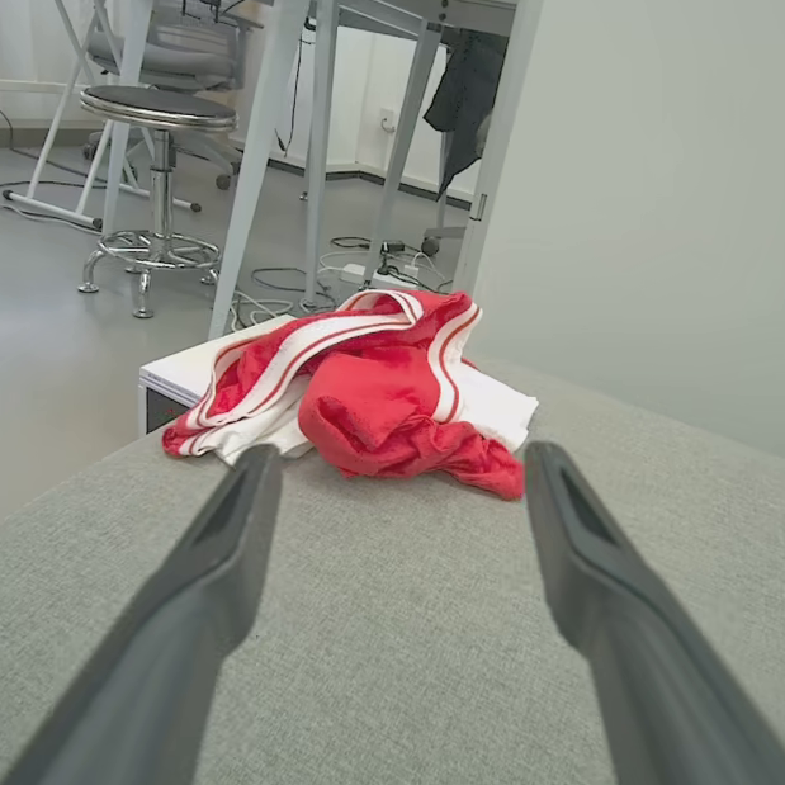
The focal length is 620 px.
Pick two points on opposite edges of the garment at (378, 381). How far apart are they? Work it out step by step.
True span ~ 22.8 cm
Opposite edges: (215, 361), (536, 402)
Span in the image = sqrt((536 - 215)**2 + (402 - 361)**2) = 324 px
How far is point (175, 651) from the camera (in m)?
0.07
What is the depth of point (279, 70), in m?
1.06
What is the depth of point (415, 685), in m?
0.26
